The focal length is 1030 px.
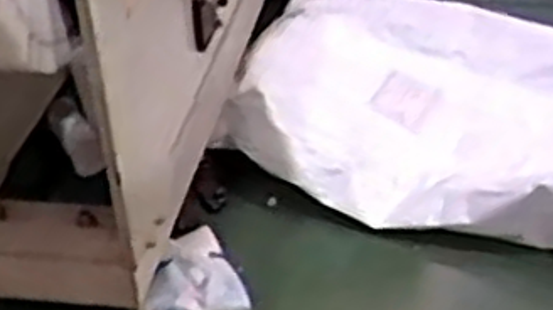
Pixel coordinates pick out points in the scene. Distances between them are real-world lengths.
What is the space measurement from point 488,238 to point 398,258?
5.29 inches

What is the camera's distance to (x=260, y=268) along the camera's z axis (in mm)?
1415

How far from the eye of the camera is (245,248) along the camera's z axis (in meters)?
1.46

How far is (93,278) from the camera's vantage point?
44.83 inches

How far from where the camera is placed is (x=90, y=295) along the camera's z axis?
1158mm

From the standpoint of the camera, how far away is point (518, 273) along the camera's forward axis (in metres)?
1.42

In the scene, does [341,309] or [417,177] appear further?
[417,177]

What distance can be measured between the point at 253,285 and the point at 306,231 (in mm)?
176

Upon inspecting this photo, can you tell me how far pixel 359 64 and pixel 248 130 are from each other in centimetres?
25.5

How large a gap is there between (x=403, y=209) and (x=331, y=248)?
0.12 metres

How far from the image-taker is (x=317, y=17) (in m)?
1.82

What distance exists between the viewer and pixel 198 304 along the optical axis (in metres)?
1.28

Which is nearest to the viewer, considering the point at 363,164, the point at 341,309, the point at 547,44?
the point at 341,309

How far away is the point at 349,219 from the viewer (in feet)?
5.08

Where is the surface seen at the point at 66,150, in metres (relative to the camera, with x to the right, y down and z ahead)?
(-0.334, -0.006, 1.682)

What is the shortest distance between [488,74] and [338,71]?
0.864ft

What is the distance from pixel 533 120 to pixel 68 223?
2.833 feet

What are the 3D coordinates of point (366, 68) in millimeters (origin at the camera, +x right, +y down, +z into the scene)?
(151, -145, 1733)

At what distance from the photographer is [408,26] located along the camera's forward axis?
5.986 ft

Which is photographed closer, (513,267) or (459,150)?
(513,267)

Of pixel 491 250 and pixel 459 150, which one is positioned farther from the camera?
pixel 459 150

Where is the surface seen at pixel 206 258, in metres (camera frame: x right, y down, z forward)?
(-0.091, 0.135, 1.354)

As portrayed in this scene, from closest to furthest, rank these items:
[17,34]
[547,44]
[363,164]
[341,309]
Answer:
[17,34]
[341,309]
[363,164]
[547,44]
